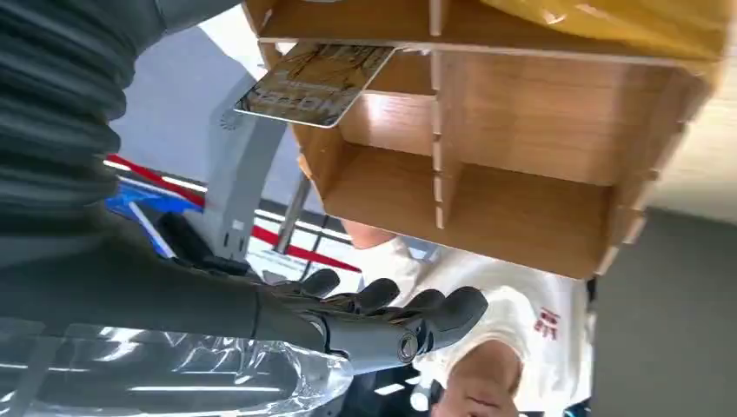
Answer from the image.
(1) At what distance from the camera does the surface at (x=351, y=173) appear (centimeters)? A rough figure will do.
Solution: 31 cm.
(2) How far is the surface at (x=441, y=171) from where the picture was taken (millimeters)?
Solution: Approximately 233 mm.
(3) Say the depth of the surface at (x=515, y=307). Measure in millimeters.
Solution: 894 mm, roughly.
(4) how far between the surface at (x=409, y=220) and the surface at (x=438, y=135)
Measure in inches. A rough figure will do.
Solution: That's roughly 3 in.
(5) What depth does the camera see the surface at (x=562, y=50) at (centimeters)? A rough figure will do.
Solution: 15 cm, roughly.
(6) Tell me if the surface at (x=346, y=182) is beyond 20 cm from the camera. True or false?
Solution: true
